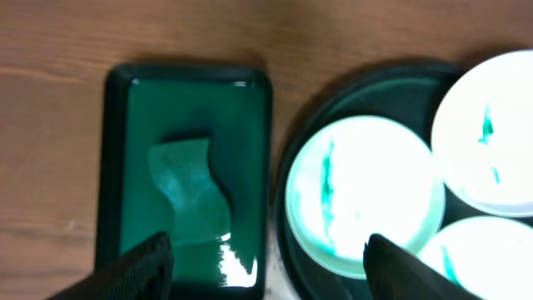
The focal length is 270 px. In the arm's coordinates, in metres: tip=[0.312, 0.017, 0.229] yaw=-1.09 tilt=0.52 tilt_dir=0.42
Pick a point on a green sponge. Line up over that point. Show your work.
Green sponge: pixel (180, 172)
Going straight down, the gripper lands at: (260, 188)
Error right in the image ~ -0.092 m
Error up in the image ~ 0.021 m
Image right, in the arm's axes = (cos(yaw), sin(yaw)) = (cos(-1.09), sin(-1.09)) = (0.462, -0.887)
Image up, in the arm's axes = (-sin(yaw), cos(yaw)) = (0.887, 0.462)
Move = error right * image right + error up * image up = -0.092 * (0.462, -0.887) + 0.021 * (0.887, 0.462) = (-0.024, 0.091) m
New position = tip + move = (0.312, 0.017) + (-0.024, 0.091) = (0.288, 0.108) m
Distance to move = sqrt((-0.024)**2 + 0.091**2) = 0.094 m
Lined up before moving (within 0.02 m)? 0.094 >= 0.02, so no
